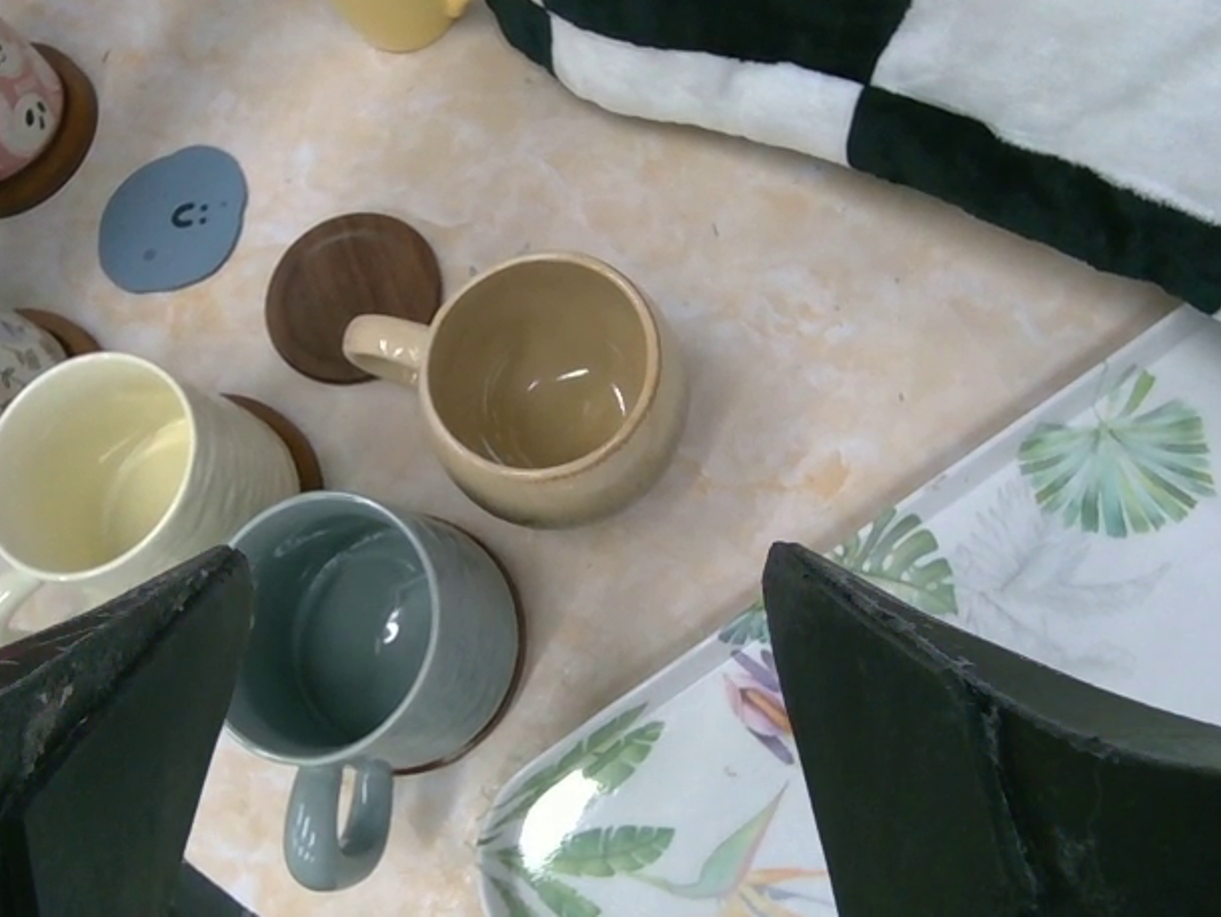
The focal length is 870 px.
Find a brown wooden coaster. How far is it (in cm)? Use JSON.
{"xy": [361, 267], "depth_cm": 42.5}
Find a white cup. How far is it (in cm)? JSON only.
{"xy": [131, 467], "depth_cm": 40.0}
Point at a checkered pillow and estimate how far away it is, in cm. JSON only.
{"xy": [1119, 101], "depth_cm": 28.1}
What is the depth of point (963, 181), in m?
0.330
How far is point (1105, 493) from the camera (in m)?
0.337
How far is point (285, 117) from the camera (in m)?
0.465
